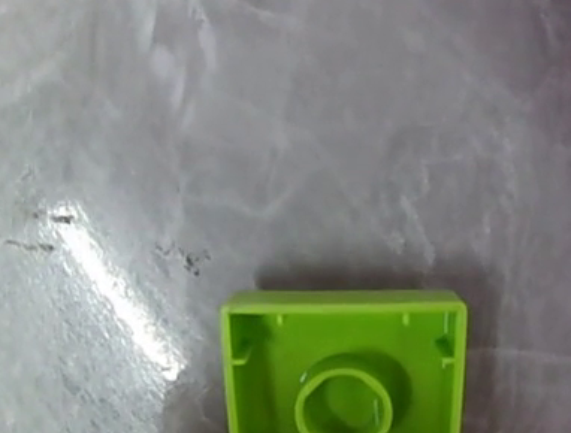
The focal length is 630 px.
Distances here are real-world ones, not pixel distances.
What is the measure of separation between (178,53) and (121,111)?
1.2 centimetres

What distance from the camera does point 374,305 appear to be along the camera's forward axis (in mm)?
78

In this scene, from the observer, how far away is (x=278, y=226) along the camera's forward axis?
0.304 ft

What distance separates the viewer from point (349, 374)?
79mm

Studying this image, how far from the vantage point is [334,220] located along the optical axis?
0.092m

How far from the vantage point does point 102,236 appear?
0.095 metres

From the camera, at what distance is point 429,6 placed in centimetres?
8.8

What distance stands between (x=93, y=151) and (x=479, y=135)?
0.059 meters

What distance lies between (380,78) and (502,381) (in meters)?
0.050

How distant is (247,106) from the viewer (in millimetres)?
92

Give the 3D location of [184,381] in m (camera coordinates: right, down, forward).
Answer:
(-0.016, 0.026, 0.096)

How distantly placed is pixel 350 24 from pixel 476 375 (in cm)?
5.7

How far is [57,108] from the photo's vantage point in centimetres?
9.4

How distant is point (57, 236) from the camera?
0.315 feet

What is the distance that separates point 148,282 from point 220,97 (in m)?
0.030

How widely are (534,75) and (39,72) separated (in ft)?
0.255

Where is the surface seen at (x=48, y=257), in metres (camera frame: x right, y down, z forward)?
(-0.039, 0.007, 0.097)

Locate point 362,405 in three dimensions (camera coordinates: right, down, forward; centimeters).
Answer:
(1.0, 2.6, 8.2)
